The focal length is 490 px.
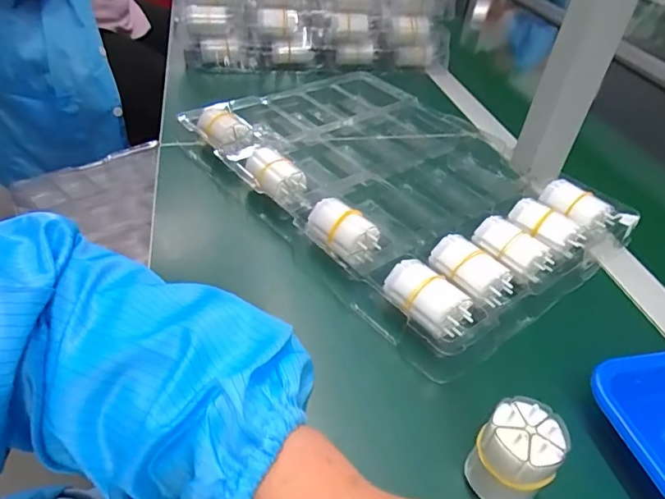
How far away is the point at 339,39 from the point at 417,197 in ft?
1.144

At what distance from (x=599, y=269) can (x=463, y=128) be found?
0.790ft

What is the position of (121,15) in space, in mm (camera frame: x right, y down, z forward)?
(-509, -564, 1181)

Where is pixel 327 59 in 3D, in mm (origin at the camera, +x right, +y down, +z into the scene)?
(-7, -292, 755)

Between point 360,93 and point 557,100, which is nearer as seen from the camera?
point 557,100

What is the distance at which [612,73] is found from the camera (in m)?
1.580

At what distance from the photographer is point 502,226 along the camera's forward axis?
0.425 meters

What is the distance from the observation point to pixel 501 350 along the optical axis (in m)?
0.367

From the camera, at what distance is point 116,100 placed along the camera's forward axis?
1117 millimetres

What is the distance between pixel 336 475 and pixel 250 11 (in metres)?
0.676

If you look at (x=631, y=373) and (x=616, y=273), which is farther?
(x=616, y=273)

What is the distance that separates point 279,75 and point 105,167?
1.372ft

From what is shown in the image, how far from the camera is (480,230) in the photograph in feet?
1.411

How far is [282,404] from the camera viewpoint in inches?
9.56

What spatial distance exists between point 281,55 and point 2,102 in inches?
32.23

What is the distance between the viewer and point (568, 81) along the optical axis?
0.484 meters

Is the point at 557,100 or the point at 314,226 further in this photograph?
the point at 557,100

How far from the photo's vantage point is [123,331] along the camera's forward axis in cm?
24.9

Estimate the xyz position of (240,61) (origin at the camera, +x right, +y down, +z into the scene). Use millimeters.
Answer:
(-136, -280, 729)

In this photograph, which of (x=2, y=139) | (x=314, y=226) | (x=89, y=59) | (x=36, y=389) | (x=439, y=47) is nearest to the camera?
(x=36, y=389)

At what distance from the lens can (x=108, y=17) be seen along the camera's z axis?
1.144 meters

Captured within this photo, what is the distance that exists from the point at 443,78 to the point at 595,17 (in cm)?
39.4

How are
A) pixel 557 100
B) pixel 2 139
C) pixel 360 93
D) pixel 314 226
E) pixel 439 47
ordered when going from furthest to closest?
pixel 2 139
pixel 439 47
pixel 360 93
pixel 557 100
pixel 314 226
